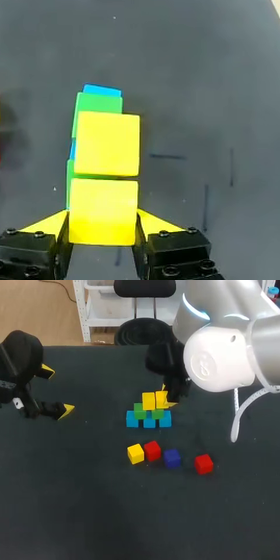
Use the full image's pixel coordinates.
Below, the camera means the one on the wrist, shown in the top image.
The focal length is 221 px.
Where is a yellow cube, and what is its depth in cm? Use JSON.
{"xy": [103, 212], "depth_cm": 9.1}
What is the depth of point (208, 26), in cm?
24.4
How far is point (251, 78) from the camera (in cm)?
23.3
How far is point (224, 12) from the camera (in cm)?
25.7
